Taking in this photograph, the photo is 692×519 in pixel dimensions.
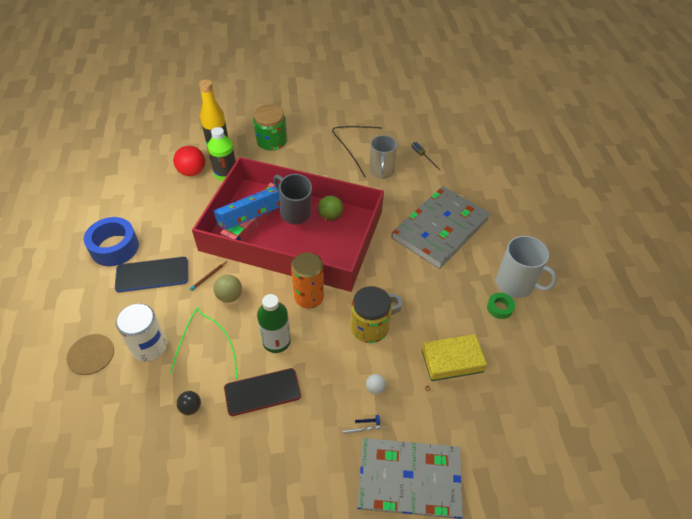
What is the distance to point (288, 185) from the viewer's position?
1.331m

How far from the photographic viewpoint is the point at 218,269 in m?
1.313

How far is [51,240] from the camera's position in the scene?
1.366m

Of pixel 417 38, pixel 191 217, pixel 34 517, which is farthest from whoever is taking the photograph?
pixel 417 38

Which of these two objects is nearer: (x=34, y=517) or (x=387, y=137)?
(x=34, y=517)

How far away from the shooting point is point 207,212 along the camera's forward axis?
1338 millimetres

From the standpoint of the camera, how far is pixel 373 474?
1.025 m

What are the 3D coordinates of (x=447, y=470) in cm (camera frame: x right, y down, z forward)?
(18.3, 38.3, 103.1)

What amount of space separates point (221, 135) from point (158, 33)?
76.9 cm

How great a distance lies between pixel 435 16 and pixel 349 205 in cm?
98.1

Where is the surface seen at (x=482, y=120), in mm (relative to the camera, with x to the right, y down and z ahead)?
(400, -406, 1673)

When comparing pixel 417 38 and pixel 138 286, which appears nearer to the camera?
pixel 138 286

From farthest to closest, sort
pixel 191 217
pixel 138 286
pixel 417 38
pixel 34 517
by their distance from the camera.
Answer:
pixel 417 38 → pixel 191 217 → pixel 138 286 → pixel 34 517

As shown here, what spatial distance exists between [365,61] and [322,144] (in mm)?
430

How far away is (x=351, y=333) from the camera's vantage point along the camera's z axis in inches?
47.94

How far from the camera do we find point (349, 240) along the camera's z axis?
1.376 meters

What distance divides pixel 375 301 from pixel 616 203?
2.464ft

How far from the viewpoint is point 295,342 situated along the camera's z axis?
120.3 centimetres

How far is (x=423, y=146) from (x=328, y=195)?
1.109 ft

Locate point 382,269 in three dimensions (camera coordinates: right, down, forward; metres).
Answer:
(0.085, 0.023, 1.327)

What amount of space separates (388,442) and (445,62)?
1284mm

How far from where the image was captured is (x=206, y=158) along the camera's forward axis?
1552 millimetres

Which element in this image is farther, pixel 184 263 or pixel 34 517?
pixel 184 263
